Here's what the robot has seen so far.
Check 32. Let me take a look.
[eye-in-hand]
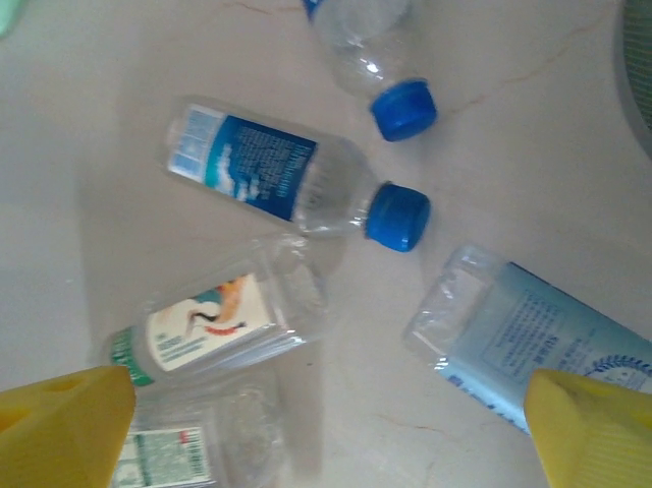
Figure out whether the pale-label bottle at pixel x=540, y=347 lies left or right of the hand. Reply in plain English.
From what I can see, right.

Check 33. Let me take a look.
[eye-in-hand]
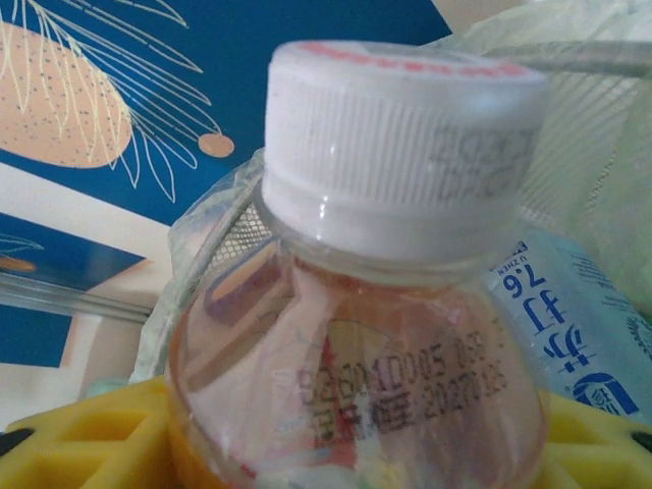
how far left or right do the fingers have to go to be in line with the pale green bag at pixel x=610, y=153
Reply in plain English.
I'd say 8.4 centimetres to the right.

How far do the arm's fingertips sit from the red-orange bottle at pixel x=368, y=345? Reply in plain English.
About 4.0 centimetres straight-line.

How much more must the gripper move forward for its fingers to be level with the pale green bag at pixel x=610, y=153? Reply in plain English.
5.0 centimetres from the fingertips.

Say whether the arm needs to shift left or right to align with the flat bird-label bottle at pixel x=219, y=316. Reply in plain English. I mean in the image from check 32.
That's left.

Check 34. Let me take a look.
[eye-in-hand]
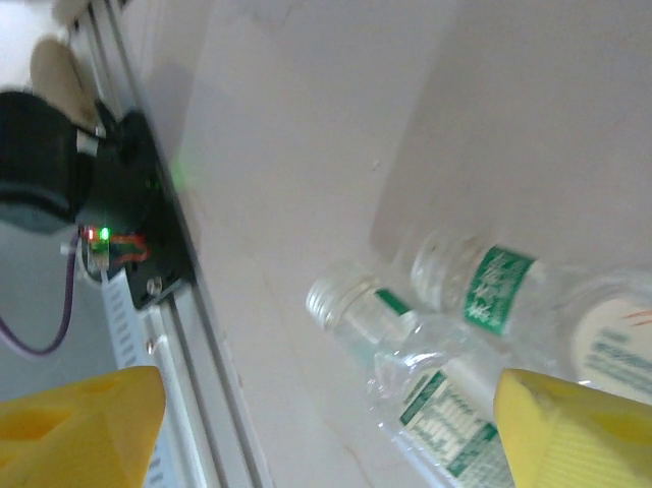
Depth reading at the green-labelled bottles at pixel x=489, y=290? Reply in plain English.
About 17.0 centimetres.

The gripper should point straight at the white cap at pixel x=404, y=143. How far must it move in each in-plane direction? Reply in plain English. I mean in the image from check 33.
Go 1.0 centimetres to the right and 6.0 centimetres up.

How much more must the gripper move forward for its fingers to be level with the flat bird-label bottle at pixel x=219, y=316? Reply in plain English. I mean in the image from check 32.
Estimated 8.9 centimetres.

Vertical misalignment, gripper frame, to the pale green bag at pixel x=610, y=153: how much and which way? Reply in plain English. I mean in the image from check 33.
Moving 4.3 centimetres up aligns it.

